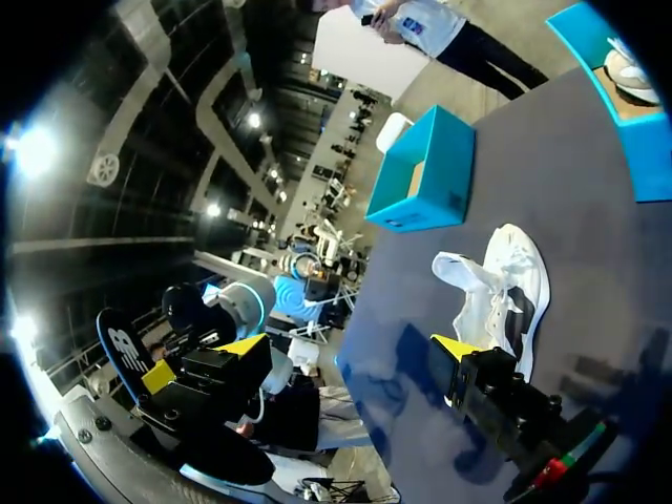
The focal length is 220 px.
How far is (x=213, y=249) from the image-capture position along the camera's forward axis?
604.4 centimetres

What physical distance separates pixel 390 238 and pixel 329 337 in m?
3.663

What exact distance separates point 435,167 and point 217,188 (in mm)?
6653

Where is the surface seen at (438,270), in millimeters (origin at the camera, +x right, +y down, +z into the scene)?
(112, 15, 268)

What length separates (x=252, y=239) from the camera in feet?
21.801

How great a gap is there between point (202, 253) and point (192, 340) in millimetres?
6700

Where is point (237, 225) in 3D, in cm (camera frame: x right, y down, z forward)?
(-369.2, -108.4, 652.3)

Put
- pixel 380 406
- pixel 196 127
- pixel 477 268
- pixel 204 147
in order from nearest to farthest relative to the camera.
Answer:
pixel 477 268 → pixel 380 406 → pixel 196 127 → pixel 204 147

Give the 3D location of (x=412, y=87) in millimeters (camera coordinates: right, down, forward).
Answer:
(1487, -4131, 4026)

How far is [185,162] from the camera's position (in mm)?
3696

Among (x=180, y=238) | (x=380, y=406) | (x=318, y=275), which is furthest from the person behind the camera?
(x=180, y=238)

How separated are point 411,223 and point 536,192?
15.14 inches

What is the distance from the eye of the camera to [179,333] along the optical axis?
211mm

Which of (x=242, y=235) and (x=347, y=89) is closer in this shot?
(x=347, y=89)

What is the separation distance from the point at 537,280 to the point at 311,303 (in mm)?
2860

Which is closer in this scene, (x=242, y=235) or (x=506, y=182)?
(x=506, y=182)

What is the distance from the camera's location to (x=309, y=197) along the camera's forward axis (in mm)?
6777

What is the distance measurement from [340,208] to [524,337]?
20.779ft

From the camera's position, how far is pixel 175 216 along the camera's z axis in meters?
4.072

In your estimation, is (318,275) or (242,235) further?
(242,235)

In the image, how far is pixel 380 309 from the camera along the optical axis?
761mm

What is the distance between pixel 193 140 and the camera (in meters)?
3.618

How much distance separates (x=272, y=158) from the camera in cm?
691.8
